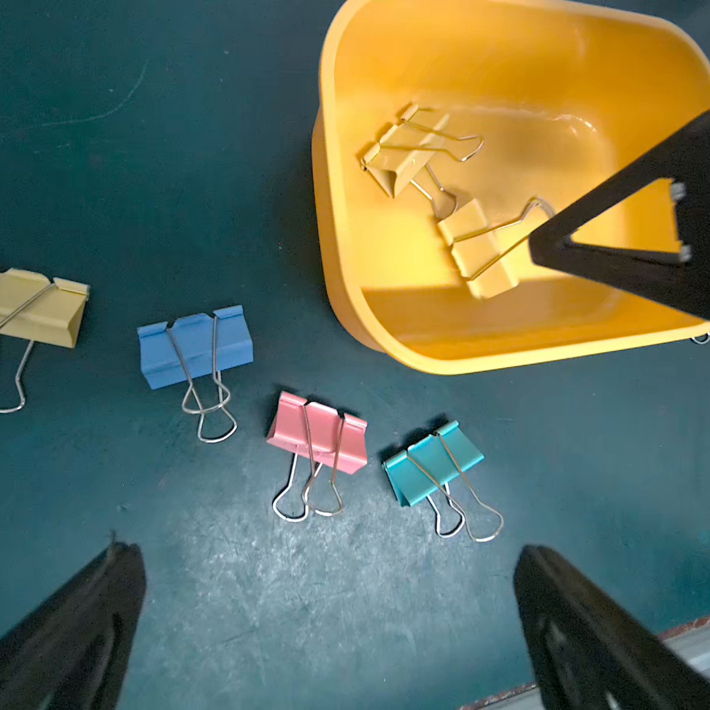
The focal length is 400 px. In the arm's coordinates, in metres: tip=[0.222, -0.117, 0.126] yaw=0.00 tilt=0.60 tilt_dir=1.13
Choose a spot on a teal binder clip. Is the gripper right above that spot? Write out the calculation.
Teal binder clip: pixel (444, 454)
Spot straight below the gripper: (265, 462)
Offset right in the image ~ 0.103 m
Offset up in the image ~ -0.001 m
Image right, in the arm's axes = (cos(yaw), sin(yaw)) = (cos(0.00), sin(0.00)) = (1.000, 0.000)
Image up, in the arm's axes = (-sin(yaw), cos(yaw)) = (0.000, 1.000)
Move = offset right * image right + offset up * image up = 0.103 * (1.000, 0.000) + (-0.001) * (0.000, 1.000) = (0.103, -0.001) m
Target = tip + move = (0.222, -0.117) + (0.103, -0.001) = (0.325, -0.118) m
Distance to move = sqrt(0.103**2 + (-0.001)**2) = 0.103 m
Lined up (within 0.02 m)? 0.103 >= 0.02, so no
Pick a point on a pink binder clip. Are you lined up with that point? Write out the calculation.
Pink binder clip: pixel (310, 430)
Spot straight below the gripper: (265, 462)
Offset right in the image ~ 0.021 m
Offset up in the image ~ 0.016 m
Image right, in the arm's axes = (cos(yaw), sin(yaw)) = (cos(0.00), sin(0.00)) = (1.000, 0.000)
Image up, in the arm's axes = (-sin(yaw), cos(yaw)) = (0.000, 1.000)
Move = offset right * image right + offset up * image up = 0.021 * (1.000, 0.000) + 0.016 * (0.000, 1.000) = (0.021, 0.016) m
Target = tip + move = (0.222, -0.117) + (0.021, 0.016) = (0.243, -0.101) m
Distance to move = sqrt(0.021**2 + 0.016**2) = 0.026 m
Lined up (within 0.02 m)? 0.026 >= 0.02, so no
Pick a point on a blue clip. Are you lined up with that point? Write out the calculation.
Blue clip: pixel (191, 331)
Spot straight below the gripper: (265, 462)
Offset right in the image ~ -0.037 m
Offset up in the image ~ 0.063 m
Image right, in the arm's axes = (cos(yaw), sin(yaw)) = (cos(0.00), sin(0.00)) = (1.000, 0.000)
Image up, in the arm's axes = (-sin(yaw), cos(yaw)) = (0.000, 1.000)
Move = offset right * image right + offset up * image up = -0.037 * (1.000, 0.000) + 0.063 * (0.000, 1.000) = (-0.037, 0.063) m
Target = tip + move = (0.222, -0.117) + (-0.037, 0.063) = (0.185, -0.054) m
Distance to move = sqrt((-0.037)**2 + 0.063**2) = 0.073 m
Lined up (within 0.02 m)? 0.073 >= 0.02, so no
